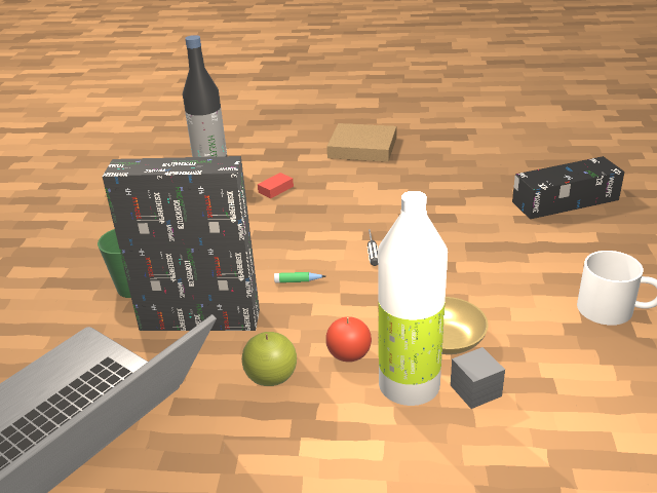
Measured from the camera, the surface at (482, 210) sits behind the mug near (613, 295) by 32.7 cm.
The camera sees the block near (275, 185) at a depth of 154.0 cm.
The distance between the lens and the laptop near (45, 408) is 104.8 cm.
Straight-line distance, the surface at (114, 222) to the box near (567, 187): 83.3 cm.
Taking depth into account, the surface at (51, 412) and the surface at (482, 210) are 86.7 cm apart.
